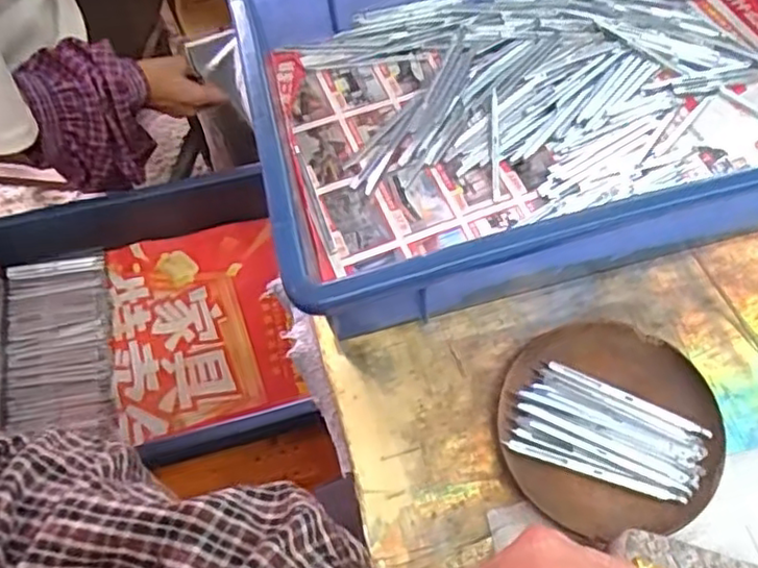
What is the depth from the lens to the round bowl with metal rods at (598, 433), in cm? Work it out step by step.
Opposite edges: (496, 435), (726, 435)
Actual span parallel to the image plane: about 12.2 cm
Span in pixels = 726 - 496 = 230 px
Focal length: about 680 px
Depth = focal length * actual span / span in pixels = 680 * 12.2 / 230 = 36.1 cm
